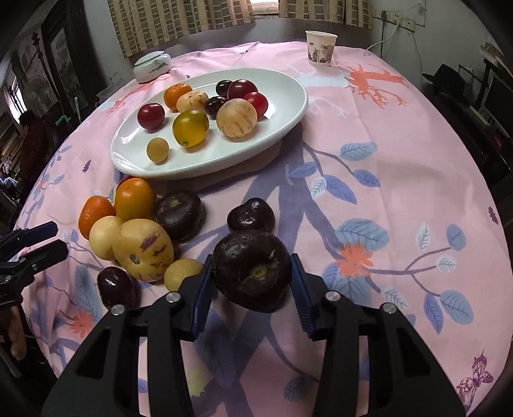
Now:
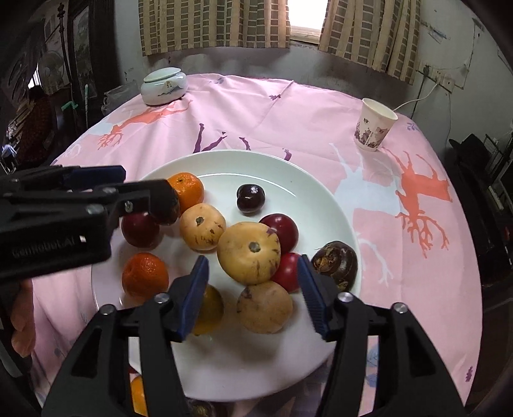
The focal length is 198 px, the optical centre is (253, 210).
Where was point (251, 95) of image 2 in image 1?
[224, 56]
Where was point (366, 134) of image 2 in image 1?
[315, 53]
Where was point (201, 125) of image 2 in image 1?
[187, 76]
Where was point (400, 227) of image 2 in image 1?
[350, 92]
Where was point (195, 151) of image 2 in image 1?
hidden
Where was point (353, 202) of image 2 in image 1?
[305, 85]
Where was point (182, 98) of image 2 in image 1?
[169, 72]
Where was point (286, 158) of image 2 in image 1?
hidden
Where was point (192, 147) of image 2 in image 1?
hidden
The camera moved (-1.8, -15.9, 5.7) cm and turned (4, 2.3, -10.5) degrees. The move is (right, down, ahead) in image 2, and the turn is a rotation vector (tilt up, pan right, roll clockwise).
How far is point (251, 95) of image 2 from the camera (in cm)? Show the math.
Same point in image 1: (224, 56)
Lens distortion: too large to triangulate
Depth ≈ 42.8 cm
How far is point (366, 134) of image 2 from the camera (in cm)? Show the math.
Same point in image 1: (315, 53)
Lens distortion: too large to triangulate
Depth ≈ 28.8 cm
